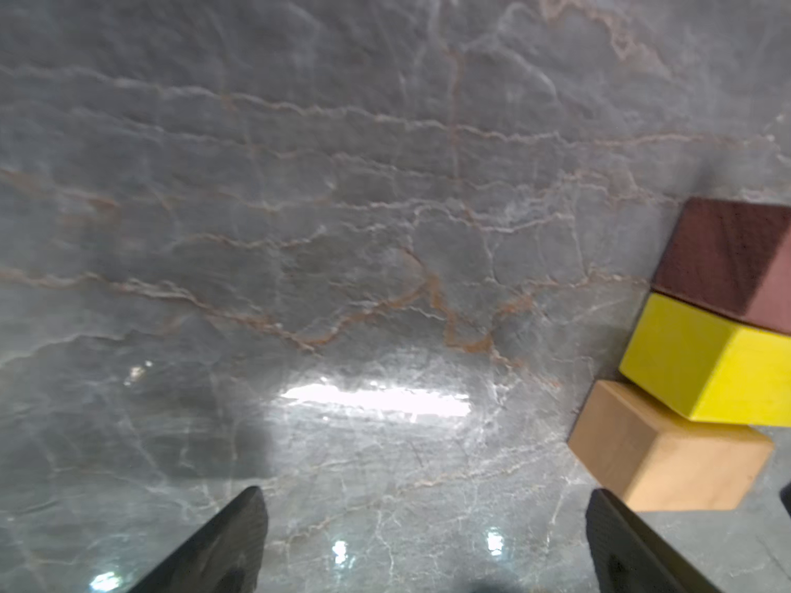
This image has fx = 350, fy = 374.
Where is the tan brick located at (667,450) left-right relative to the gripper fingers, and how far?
right by 0.074 metres

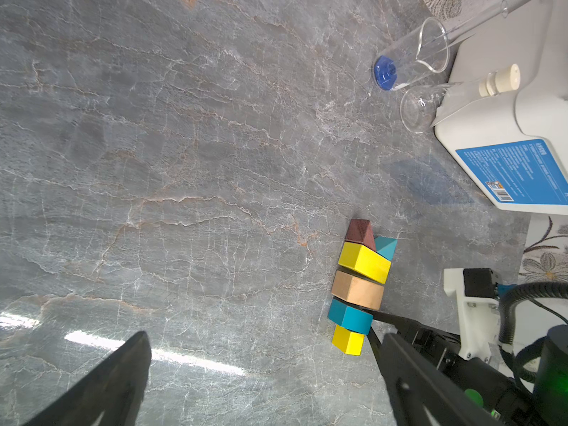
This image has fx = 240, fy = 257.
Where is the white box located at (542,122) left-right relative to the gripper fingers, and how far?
right by 0.340 metres

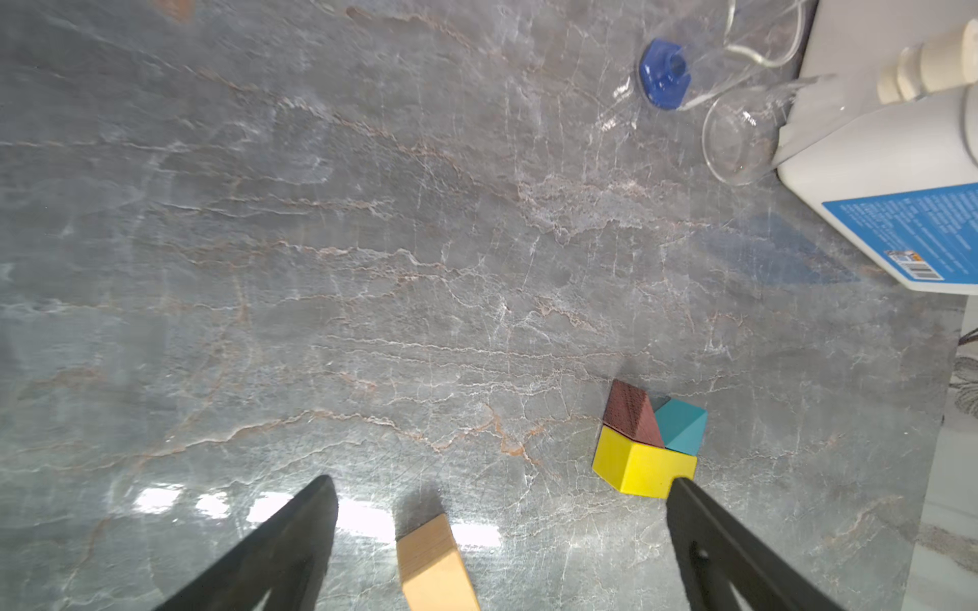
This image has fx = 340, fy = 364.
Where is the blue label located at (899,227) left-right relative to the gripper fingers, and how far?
right by 0.332 metres

